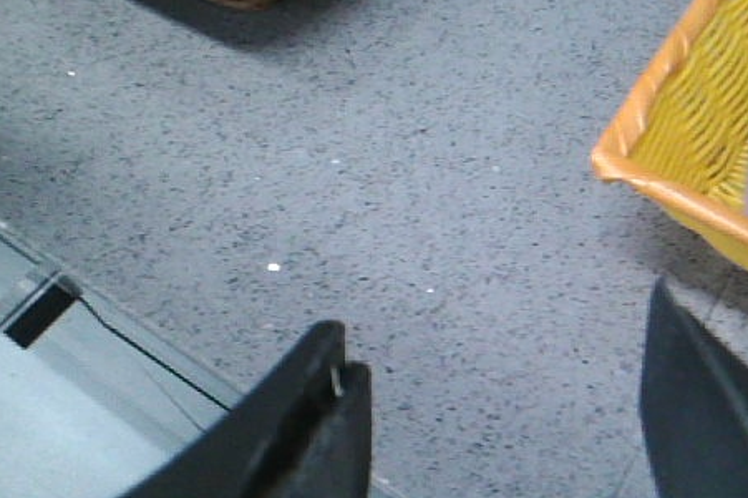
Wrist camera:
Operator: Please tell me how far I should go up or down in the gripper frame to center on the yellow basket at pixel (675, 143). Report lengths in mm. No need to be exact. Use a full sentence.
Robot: The up/down offset of the yellow basket at pixel (675, 143) from the tool axis, in the gripper frame, is 47 millimeters down.
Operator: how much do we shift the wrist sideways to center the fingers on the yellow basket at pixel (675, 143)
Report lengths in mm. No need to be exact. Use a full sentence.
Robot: The left-right offset of the yellow basket at pixel (675, 143) with respect to the end effector is 76 millimeters to the right.
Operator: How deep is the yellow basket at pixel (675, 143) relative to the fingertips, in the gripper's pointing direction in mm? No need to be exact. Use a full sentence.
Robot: In the pointing direction, the distance still to close between the jaws and the yellow basket at pixel (675, 143) is 224 millimeters.
